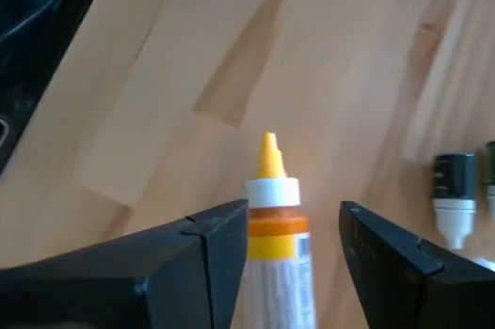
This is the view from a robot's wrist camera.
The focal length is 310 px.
> Gripper needs to face the yellow food coloring bottle near (278, 244). What's the shift across and up/down (mm)? A rough figure will do. Don't use digits.
Seven millimetres to the left; twenty-nine millimetres down
